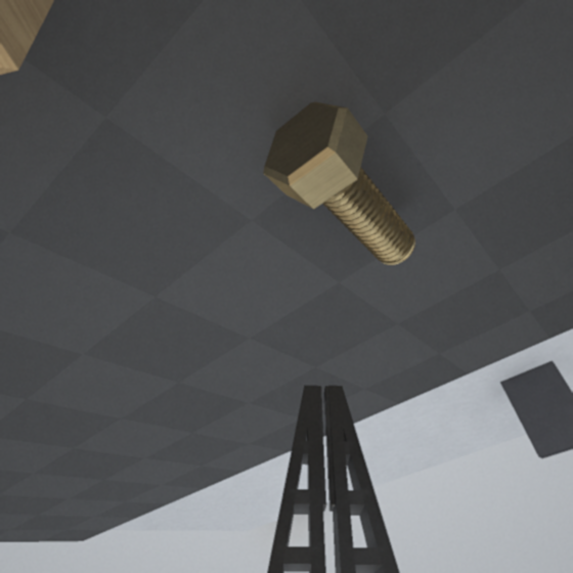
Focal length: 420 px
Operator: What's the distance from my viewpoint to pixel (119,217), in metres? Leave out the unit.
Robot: 0.139
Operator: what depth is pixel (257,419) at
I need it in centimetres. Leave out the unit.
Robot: 29.6
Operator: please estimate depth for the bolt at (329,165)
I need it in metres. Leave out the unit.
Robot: 0.106
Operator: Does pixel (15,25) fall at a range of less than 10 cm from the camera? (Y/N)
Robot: Y
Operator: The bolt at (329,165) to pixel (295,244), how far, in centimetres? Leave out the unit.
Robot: 5.9
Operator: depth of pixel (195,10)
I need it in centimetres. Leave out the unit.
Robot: 9.7
